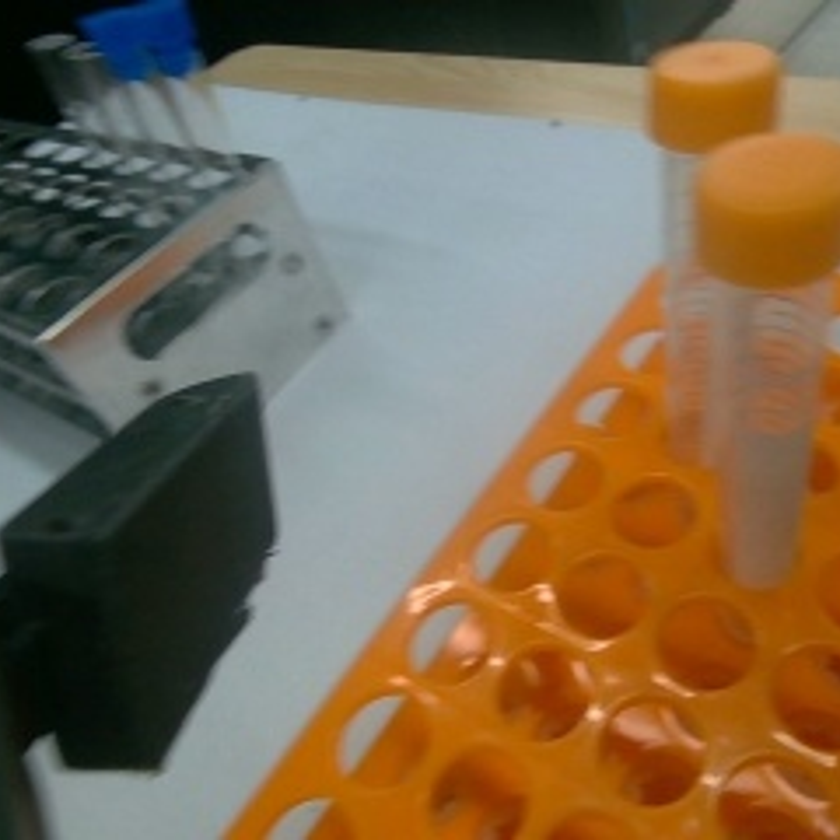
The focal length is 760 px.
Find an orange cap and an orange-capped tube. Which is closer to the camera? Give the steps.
Orange cap: at (712, 78), depth: about 11.5 cm
Orange-capped tube: at (778, 180), depth: about 9.4 cm
Compare the depths: 9.4 < 11.5
Answer: orange-capped tube
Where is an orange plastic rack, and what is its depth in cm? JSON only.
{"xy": [589, 694], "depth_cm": 14.1}
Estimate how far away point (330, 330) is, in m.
0.312
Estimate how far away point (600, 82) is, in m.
0.459
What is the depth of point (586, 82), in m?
0.460
